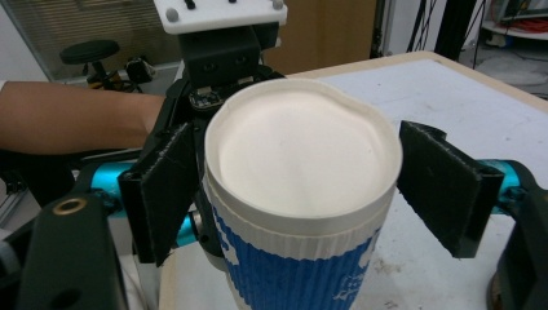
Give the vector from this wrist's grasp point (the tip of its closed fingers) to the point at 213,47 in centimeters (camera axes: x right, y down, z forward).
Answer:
(-4.3, -6.7, 4.5)

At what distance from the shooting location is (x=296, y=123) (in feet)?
0.296

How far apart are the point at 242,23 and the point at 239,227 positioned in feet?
0.386

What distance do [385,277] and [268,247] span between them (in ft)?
0.635

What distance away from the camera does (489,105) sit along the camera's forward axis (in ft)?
1.371

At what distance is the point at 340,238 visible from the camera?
7.2 centimetres

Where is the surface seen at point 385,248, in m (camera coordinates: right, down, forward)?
(0.099, 0.084, 0.248)

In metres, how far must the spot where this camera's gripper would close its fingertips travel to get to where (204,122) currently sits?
0.081

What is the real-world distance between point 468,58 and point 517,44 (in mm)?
820

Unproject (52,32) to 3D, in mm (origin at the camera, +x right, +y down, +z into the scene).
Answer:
(-1703, -934, 2142)

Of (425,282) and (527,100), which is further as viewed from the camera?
(527,100)

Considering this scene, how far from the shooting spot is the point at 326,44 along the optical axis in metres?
1.876

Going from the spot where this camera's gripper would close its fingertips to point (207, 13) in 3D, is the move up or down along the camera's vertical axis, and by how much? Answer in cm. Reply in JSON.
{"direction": "up", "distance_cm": 8.0}

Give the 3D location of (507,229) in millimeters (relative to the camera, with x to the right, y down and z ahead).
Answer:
(211, 68, 252)

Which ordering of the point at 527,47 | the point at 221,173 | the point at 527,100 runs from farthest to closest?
1. the point at 527,47
2. the point at 527,100
3. the point at 221,173

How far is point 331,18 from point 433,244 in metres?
1.824

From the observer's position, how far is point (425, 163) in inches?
3.28

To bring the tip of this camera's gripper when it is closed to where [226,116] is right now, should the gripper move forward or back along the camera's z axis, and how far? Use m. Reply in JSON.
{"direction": "back", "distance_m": 0.023}

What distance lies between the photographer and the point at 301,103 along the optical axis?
97 mm

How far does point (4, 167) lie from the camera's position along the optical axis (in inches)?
13.68

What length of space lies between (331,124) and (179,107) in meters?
0.113

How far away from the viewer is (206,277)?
0.797 feet

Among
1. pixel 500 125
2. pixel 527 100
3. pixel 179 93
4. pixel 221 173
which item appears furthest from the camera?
pixel 527 100

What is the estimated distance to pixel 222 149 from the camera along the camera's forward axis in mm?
83

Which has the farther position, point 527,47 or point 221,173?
point 527,47

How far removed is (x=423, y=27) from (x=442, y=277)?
1188 mm

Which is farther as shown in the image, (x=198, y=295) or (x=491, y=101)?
(x=491, y=101)
